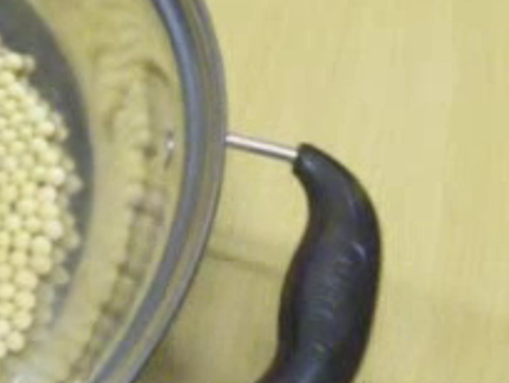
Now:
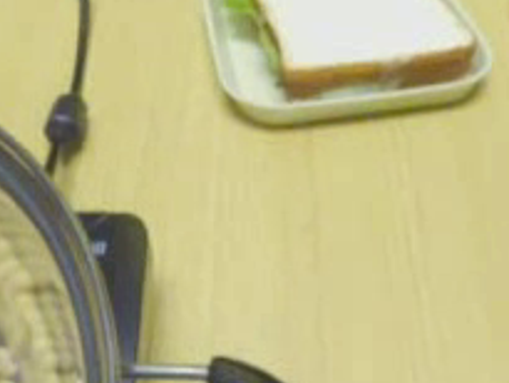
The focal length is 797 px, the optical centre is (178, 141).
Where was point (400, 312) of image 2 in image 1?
out of view
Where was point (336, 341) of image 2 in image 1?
out of view
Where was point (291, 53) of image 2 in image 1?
out of view
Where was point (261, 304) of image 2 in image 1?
out of view
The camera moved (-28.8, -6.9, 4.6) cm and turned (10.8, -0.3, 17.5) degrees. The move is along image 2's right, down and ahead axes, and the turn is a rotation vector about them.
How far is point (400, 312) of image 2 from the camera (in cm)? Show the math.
Match in image 1: out of view, so can't triangulate
Depth by eye: about 30.9 cm
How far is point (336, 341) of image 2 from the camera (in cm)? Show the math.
Match in image 1: out of view, so can't triangulate
Depth by eye: about 30.2 cm
